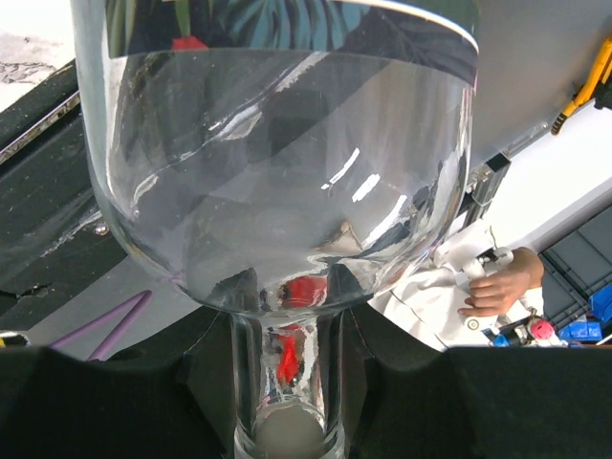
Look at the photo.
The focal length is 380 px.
estimated 3D distance, the spot at (246, 420) to the spot at (20, 231): 223 millimetres
Euclidean the spot at (485, 395)–the spot at (576, 357): 10 millimetres
shallower of the spot at (440, 291) and the spot at (246, 420): the spot at (246, 420)
